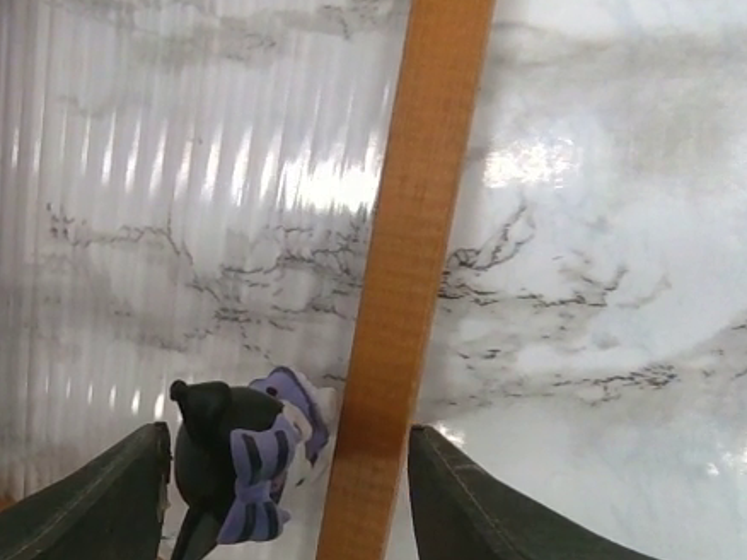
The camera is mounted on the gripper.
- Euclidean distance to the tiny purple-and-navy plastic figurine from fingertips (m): 0.011
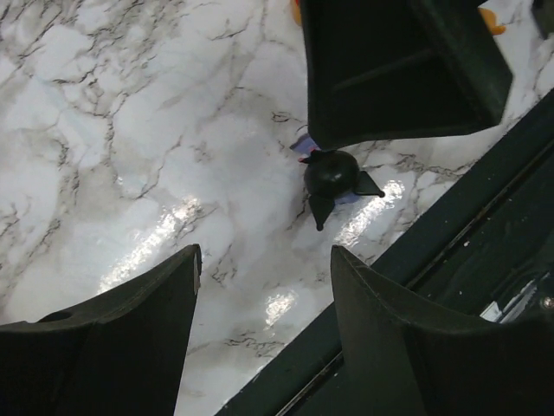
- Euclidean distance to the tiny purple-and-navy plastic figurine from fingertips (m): 0.088
